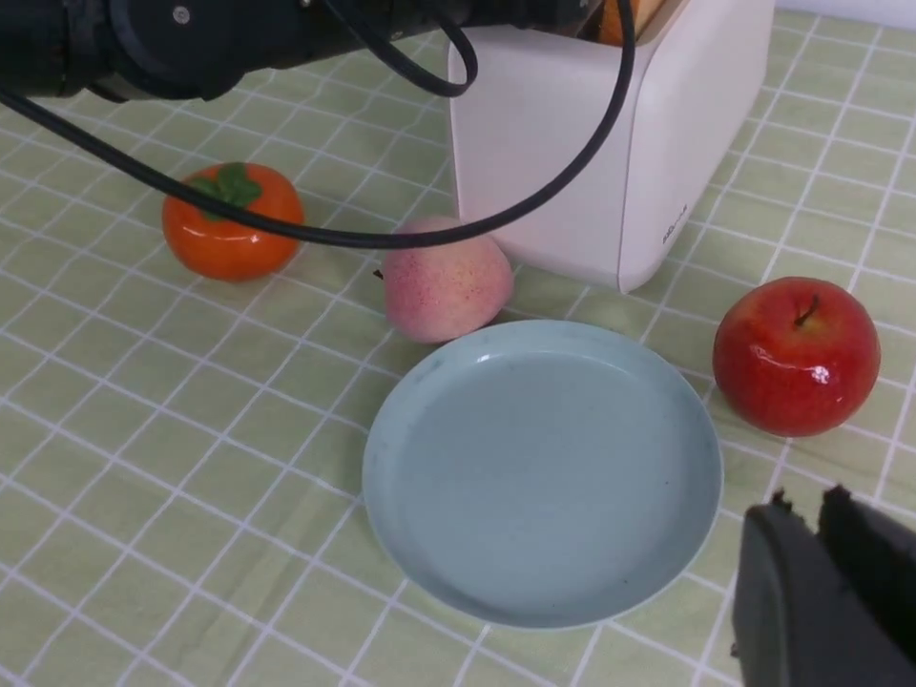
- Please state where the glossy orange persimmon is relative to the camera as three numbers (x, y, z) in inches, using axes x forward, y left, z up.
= (21.4, 6.0, 2.7)
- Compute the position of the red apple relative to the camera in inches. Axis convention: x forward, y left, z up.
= (16.5, -6.3, 0.3)
